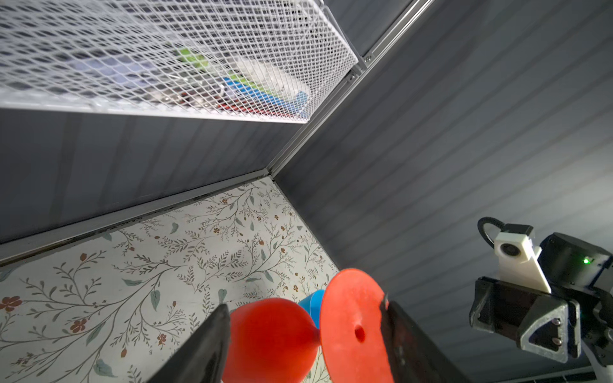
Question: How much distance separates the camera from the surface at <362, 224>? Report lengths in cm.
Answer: around 76.6 cm

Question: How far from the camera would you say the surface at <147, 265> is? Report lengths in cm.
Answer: around 38.4 cm

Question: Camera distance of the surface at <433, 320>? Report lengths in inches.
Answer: around 29.0 in

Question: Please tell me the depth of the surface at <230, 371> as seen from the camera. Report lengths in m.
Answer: around 0.178 m

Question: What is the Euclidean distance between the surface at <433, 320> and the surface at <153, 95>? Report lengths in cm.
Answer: around 92.9 cm

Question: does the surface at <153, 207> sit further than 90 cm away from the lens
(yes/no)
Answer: no

